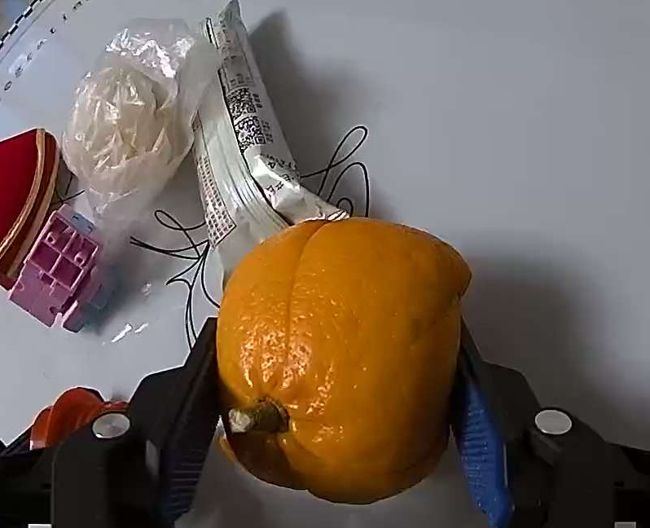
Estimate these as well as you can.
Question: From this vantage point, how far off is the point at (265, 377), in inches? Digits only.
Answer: 3.7

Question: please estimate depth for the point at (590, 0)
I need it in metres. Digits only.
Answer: 0.145

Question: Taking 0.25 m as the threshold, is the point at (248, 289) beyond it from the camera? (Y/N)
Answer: N

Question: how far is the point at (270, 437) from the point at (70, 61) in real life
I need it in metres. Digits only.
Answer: 0.313

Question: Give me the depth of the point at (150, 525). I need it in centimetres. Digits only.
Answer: 6.8

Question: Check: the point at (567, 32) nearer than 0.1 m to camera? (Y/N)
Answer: N

